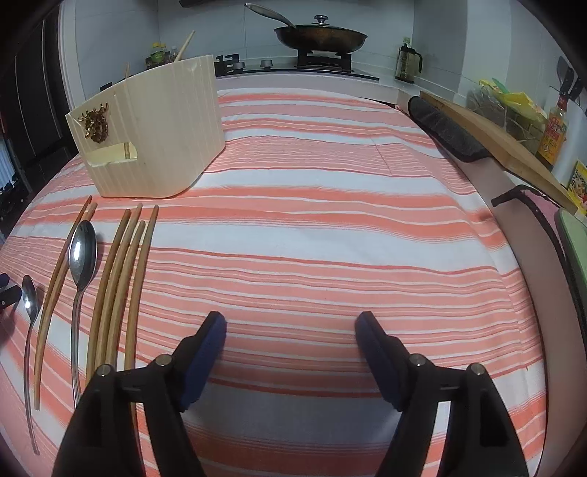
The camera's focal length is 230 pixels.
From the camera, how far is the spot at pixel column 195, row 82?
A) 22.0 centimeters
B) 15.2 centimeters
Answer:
B
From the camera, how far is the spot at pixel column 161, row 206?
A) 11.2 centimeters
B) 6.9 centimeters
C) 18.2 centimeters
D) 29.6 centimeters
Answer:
C
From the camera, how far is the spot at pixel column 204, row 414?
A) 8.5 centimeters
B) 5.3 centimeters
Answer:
A
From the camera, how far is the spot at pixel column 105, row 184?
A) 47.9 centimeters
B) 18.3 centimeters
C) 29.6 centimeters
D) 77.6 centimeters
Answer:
B
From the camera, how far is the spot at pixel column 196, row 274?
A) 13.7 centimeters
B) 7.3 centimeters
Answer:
A
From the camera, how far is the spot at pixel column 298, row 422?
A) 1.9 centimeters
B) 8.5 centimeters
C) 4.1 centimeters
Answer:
B
